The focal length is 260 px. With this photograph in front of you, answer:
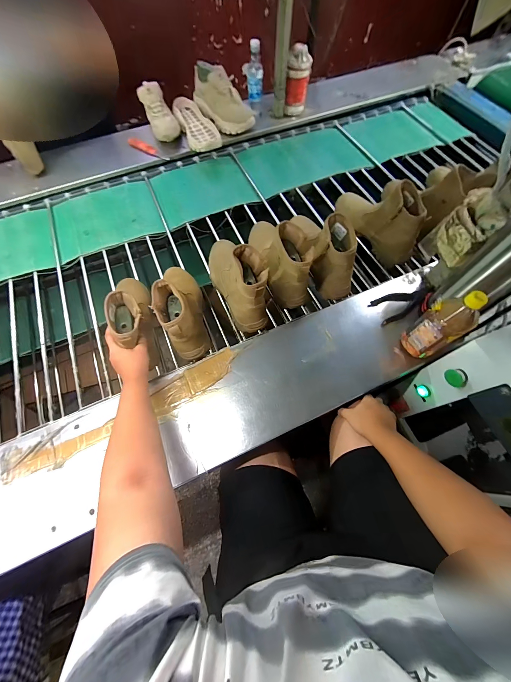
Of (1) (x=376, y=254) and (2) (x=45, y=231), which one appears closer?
(1) (x=376, y=254)

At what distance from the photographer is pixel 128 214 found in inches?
37.35

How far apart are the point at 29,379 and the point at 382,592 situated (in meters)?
1.28

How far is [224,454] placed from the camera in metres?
0.57

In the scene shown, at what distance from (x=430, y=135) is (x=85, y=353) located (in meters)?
1.78

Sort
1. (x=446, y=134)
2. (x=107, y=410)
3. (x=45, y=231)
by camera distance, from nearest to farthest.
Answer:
1. (x=107, y=410)
2. (x=45, y=231)
3. (x=446, y=134)

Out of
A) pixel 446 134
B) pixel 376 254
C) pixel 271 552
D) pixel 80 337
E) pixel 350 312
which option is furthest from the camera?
pixel 446 134

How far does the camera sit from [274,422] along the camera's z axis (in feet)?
2.01

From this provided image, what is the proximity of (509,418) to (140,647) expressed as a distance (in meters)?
0.64

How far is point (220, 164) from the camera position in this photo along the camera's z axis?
1046 millimetres

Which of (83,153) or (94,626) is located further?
(83,153)

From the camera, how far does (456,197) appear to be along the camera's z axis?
738mm

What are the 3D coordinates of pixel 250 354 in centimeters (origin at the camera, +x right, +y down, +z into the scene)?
(-1.3, 3.4, 65.8)

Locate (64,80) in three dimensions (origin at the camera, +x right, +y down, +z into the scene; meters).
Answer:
(-0.797, -1.085, 1.098)

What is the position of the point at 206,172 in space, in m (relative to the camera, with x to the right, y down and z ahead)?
(-0.187, -0.647, 1.013)

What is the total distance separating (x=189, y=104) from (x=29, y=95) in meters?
0.68

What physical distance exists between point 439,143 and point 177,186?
1.16m

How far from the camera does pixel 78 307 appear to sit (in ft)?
3.67

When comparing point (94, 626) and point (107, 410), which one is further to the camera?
point (107, 410)

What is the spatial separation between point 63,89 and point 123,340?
4.374 feet

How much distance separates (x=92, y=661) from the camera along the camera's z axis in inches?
7.33

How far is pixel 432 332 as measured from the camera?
1.827ft

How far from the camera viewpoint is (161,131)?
40.97 inches
